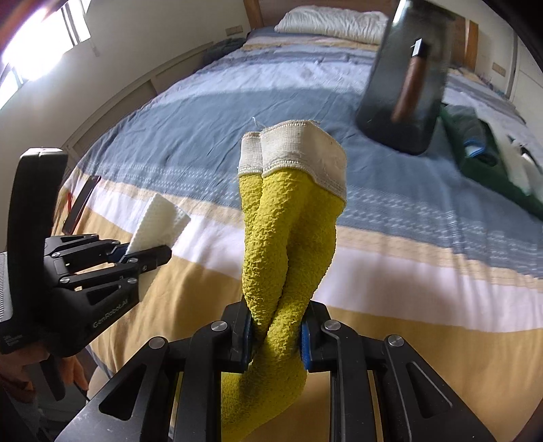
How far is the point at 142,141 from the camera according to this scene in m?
0.380

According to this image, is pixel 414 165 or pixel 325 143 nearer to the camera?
pixel 325 143

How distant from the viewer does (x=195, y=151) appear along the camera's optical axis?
0.307 m

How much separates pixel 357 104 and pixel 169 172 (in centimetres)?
35.9

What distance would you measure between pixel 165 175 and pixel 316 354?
1.047ft

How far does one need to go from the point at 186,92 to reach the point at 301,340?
75.5 centimetres

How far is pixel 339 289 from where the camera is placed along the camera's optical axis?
167 millimetres

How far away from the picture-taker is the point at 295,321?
8.2cm

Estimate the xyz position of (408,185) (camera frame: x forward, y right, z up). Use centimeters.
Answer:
(21.1, 15.9, 5.8)

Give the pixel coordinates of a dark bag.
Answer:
[403,88]

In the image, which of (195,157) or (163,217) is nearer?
(163,217)

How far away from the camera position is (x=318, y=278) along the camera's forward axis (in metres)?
0.093

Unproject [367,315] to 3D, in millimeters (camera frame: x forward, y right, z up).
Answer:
(151, 75, -66)

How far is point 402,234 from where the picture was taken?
0.594ft

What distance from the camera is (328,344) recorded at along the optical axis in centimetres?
6.9

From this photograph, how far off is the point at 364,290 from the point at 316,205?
0.110 m

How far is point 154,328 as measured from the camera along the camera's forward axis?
0.173 metres

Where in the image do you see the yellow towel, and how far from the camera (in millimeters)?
[288, 238], 92 millimeters

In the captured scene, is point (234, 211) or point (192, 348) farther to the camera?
point (234, 211)

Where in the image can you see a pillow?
(333, 24)
